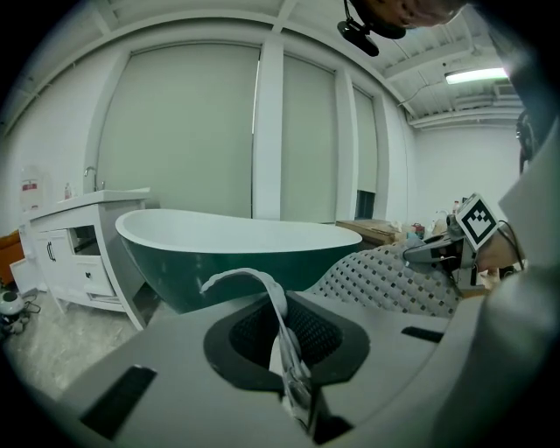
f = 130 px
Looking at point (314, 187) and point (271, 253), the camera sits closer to point (271, 253).
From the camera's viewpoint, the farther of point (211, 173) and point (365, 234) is point (211, 173).
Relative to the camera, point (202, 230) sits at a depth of 81.6 centimeters.
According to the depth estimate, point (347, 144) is 123.6 centimeters from the camera.
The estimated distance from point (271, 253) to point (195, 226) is 68.6 centimeters.
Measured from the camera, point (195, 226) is 79.6 centimeters away.
